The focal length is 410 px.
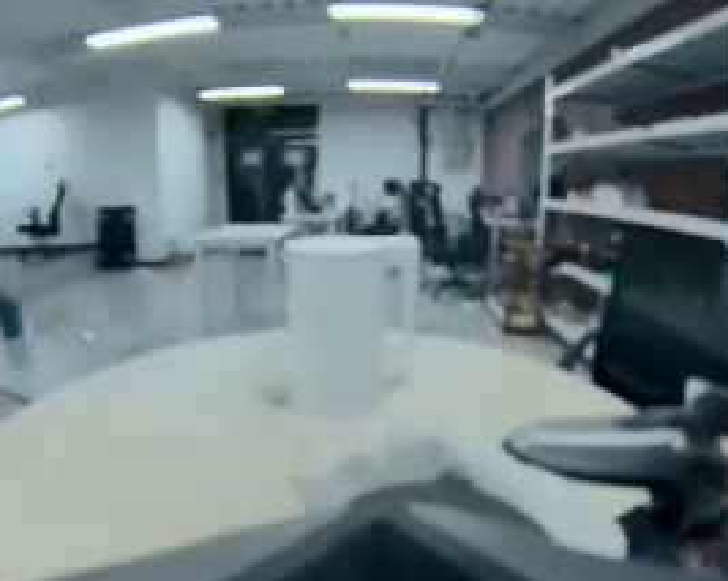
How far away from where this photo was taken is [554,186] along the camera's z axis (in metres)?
3.33

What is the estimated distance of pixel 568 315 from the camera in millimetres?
2913

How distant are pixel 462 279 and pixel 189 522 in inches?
162.78

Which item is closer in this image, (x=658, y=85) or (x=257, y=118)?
(x=658, y=85)

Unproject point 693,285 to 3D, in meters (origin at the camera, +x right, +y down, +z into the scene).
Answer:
(1.010, -0.024, 1.058)

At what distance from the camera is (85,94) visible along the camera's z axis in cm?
426.2

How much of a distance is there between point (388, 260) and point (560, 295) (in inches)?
121.24

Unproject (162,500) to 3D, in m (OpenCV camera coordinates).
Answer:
(-0.218, 0.225, 0.388)

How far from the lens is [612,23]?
8.912ft

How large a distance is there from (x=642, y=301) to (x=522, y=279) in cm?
225.4

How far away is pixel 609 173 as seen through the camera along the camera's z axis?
113.81 inches

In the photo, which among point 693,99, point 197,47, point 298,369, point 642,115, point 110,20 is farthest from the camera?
point 197,47

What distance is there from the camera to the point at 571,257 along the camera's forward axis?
9.667 feet

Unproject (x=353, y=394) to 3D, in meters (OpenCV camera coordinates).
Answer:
(-0.016, 0.147, 0.571)

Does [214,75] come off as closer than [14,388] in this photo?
No

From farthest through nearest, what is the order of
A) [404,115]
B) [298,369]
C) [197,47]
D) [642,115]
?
[404,115], [197,47], [642,115], [298,369]

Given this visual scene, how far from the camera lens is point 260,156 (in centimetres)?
540.5

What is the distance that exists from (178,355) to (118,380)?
129 millimetres

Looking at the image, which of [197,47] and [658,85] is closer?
[658,85]

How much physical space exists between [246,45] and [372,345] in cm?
494.2

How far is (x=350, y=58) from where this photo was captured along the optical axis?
4911mm

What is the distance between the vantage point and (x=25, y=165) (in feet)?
13.89

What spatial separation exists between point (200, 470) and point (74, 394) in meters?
0.32
